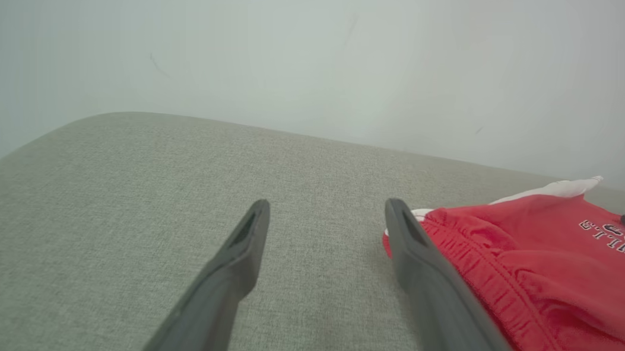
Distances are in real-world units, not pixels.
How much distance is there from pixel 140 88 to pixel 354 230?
51.2 cm

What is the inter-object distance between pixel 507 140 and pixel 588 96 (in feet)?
0.505

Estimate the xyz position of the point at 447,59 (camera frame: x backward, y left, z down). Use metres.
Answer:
(-0.489, -0.230, -0.198)

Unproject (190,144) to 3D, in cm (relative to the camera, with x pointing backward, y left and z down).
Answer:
(-32.1, 13.4, -3.4)

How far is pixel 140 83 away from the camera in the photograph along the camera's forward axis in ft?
1.760

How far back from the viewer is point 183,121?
1.250 feet

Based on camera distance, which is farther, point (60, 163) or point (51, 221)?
point (60, 163)

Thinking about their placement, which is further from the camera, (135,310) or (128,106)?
(128,106)

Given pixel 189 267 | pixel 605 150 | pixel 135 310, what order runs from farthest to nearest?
pixel 605 150 → pixel 189 267 → pixel 135 310

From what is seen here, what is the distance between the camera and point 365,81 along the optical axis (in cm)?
51.6

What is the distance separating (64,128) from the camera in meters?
0.347

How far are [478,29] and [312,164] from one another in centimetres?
38.4

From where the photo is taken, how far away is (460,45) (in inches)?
18.79

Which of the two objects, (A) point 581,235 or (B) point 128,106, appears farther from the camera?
(B) point 128,106

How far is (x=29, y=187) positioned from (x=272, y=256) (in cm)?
22.0

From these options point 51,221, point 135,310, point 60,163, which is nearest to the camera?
point 135,310

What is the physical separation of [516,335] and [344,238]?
12.2cm

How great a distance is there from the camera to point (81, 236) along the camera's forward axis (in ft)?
0.644

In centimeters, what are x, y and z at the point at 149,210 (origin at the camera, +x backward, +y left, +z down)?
(-22.3, 12.6, 2.7)

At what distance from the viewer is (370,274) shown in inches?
7.57

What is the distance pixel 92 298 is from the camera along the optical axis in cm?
16.0

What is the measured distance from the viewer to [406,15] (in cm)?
46.3

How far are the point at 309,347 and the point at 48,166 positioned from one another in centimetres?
29.1
